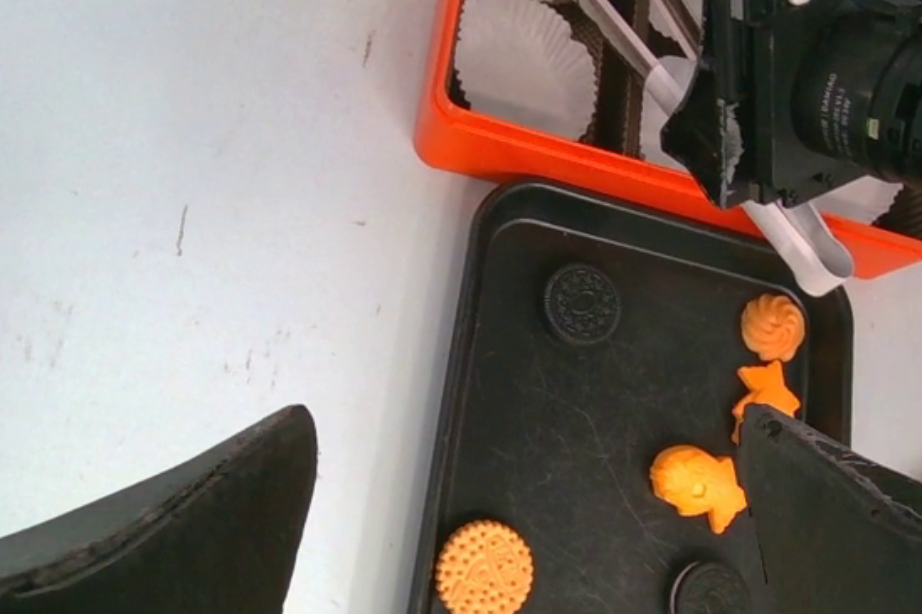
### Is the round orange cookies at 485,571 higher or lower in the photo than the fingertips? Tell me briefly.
In the photo, the round orange cookies at 485,571 appears lower than the fingertips.

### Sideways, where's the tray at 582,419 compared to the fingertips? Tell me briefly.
2.9 cm to the right, roughly.

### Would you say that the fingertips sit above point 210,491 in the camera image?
Yes.

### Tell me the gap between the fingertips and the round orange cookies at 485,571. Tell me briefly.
roughly 21.9 cm

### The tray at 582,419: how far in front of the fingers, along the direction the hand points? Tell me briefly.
About 13.3 cm.

